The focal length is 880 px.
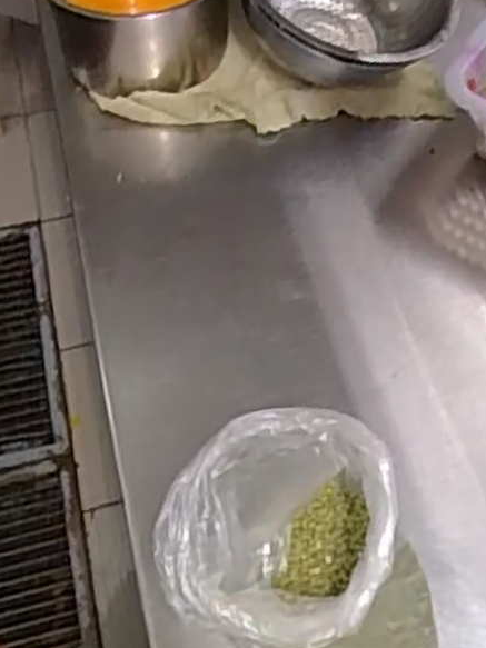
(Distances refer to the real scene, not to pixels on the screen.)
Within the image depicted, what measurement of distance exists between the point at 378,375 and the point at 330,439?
0.441 feet

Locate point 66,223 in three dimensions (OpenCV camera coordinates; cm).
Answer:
(-35.6, -20.3, 175.6)

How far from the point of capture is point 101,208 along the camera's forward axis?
74.2 centimetres

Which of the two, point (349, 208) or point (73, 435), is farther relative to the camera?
point (73, 435)

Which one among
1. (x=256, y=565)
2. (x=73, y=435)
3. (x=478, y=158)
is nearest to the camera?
(x=256, y=565)

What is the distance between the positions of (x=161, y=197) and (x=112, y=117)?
0.096 meters

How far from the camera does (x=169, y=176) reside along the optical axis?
2.537 feet

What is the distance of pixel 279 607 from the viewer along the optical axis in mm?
495

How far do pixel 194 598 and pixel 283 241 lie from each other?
32.8 cm

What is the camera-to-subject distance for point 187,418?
2.163 feet

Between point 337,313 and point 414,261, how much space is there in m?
0.082

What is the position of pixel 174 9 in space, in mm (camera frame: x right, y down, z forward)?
(-57, -260, 702)

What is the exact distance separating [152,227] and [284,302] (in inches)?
5.27

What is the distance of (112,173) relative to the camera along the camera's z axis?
0.757 metres

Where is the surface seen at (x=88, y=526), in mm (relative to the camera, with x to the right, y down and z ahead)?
(-250, 324, 1470)

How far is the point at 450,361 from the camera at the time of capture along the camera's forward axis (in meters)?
0.657

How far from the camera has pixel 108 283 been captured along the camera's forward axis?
696 millimetres

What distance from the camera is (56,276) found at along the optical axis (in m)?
1.729

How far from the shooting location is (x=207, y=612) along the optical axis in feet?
1.521

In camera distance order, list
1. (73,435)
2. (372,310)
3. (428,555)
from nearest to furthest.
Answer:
(428,555), (372,310), (73,435)

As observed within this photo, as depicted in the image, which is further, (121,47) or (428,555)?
(121,47)

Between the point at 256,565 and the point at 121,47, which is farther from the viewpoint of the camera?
the point at 121,47

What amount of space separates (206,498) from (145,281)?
261 millimetres
